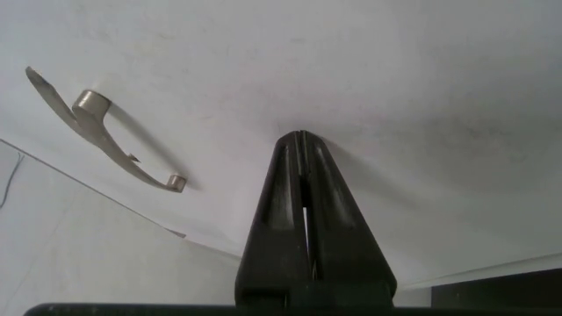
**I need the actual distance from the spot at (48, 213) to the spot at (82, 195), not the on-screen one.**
12.4 cm

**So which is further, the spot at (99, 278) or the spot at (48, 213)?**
the spot at (48, 213)

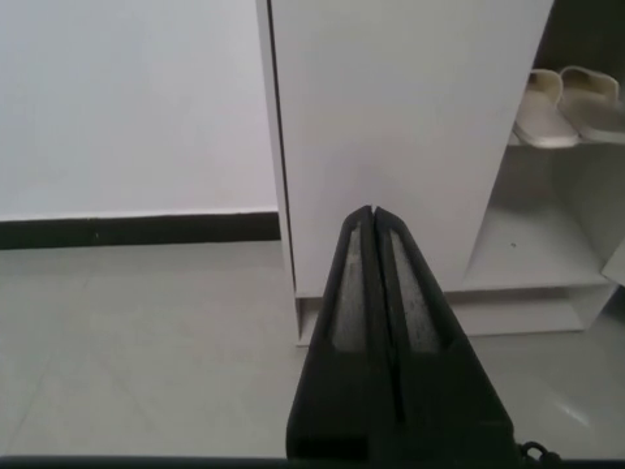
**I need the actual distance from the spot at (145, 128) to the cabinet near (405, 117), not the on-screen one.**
48.7 cm

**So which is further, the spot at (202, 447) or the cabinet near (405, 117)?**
the spot at (202, 447)

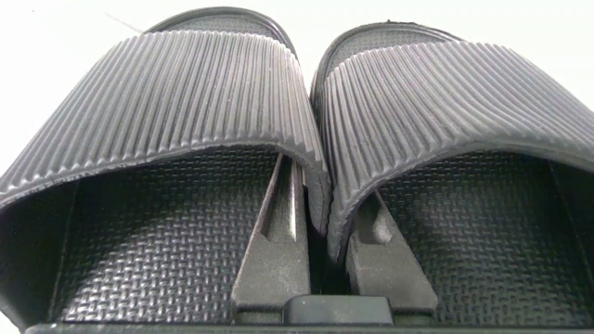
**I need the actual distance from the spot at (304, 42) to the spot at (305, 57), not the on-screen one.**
2.1 cm

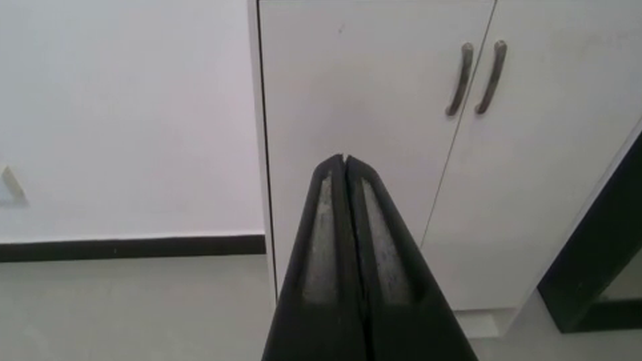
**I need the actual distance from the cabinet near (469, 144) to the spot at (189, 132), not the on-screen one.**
53.4 cm

